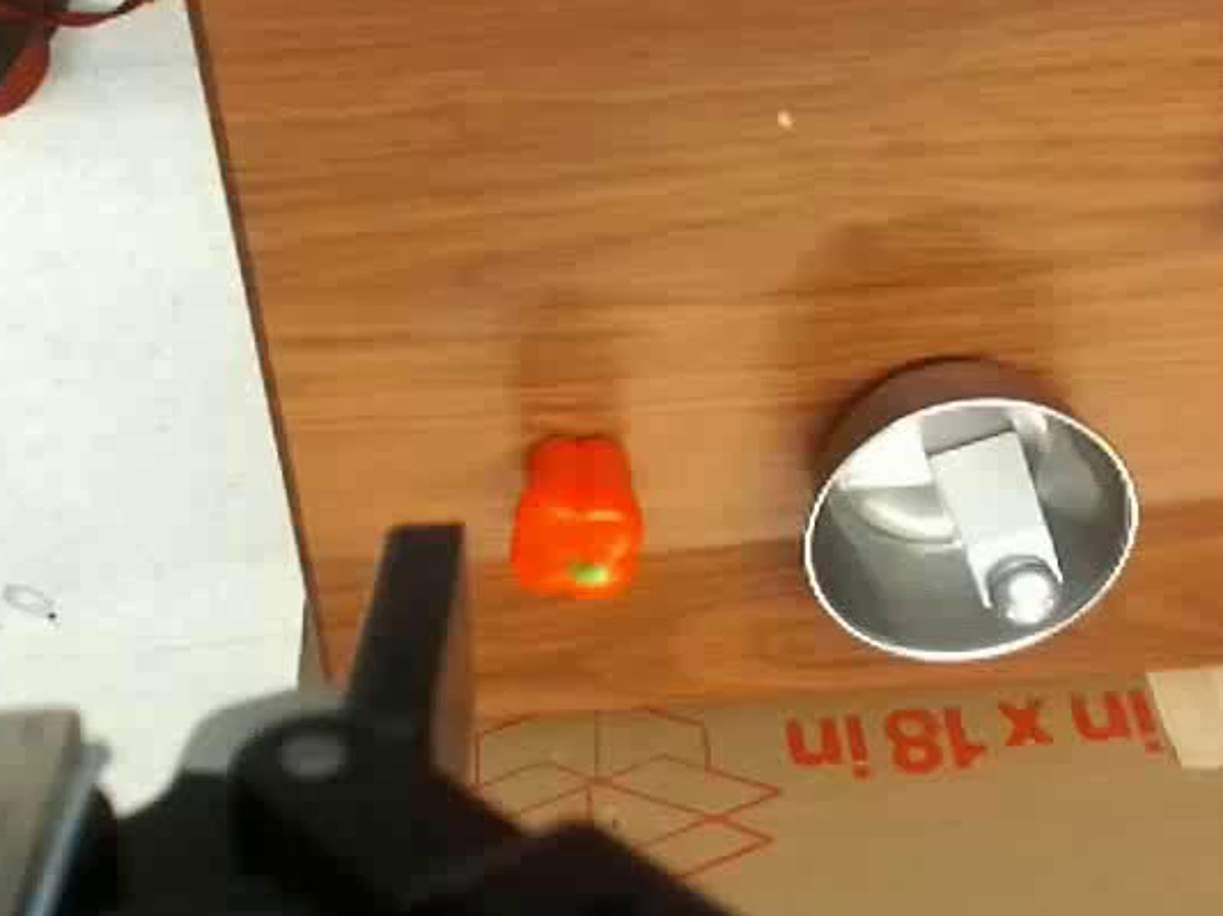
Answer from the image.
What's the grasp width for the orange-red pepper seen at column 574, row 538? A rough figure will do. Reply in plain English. Edge to edge, the orange-red pepper seen at column 574, row 538 spans 4 cm.
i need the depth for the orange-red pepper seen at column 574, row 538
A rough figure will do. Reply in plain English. The orange-red pepper seen at column 574, row 538 lies at roughly 59 cm from the camera.
